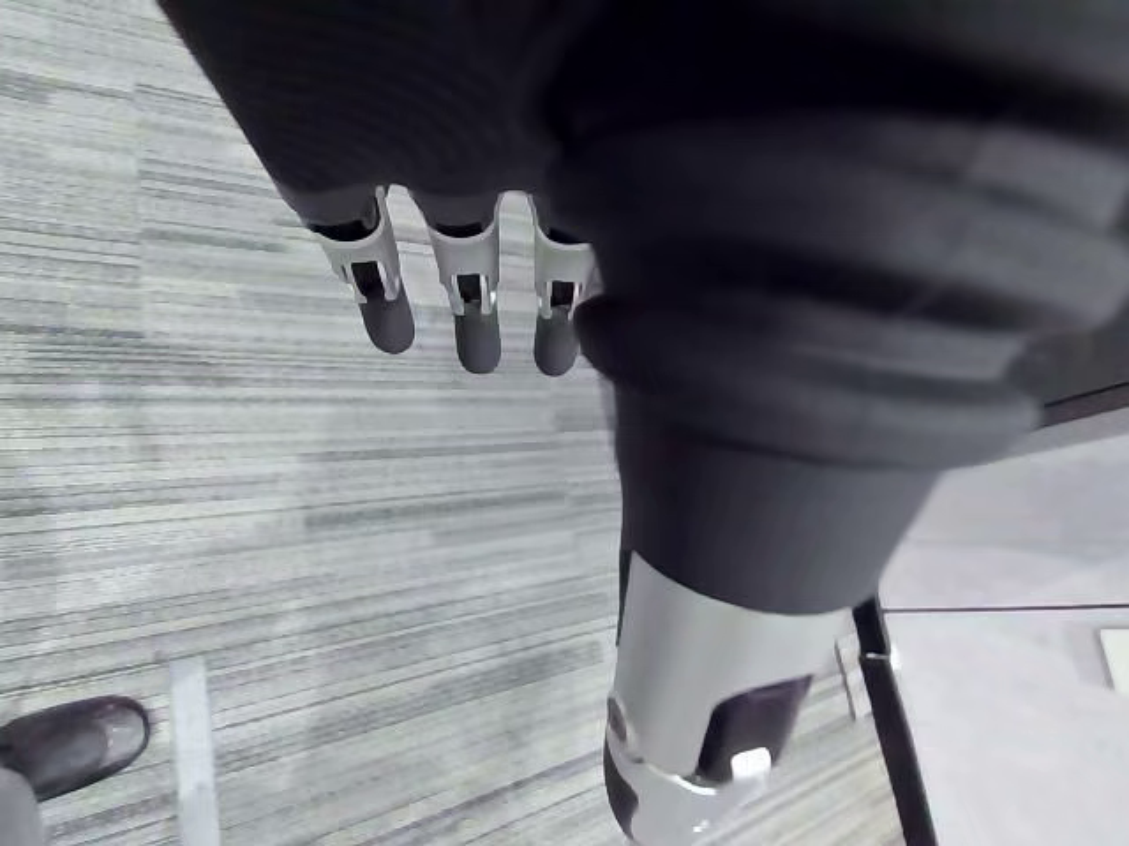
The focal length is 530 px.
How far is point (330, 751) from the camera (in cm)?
52.8
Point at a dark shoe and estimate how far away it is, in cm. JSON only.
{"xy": [64, 748], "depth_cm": 43.4}
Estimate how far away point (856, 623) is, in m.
1.001
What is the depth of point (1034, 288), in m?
0.048
